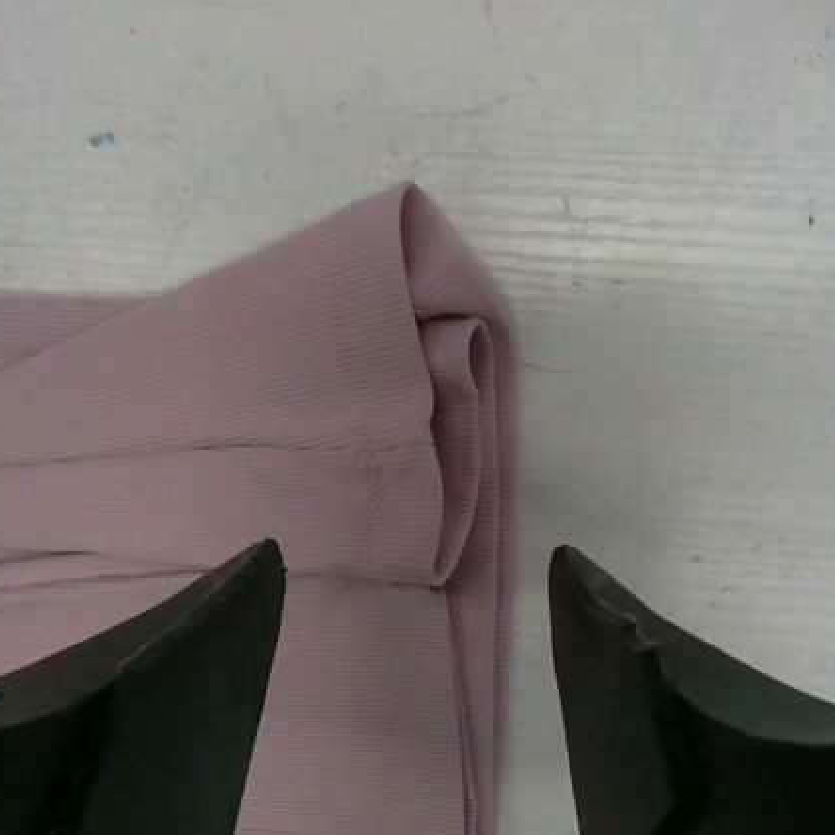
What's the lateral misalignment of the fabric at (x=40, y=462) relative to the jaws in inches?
left 4.4 inches
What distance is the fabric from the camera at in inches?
8.8 inches
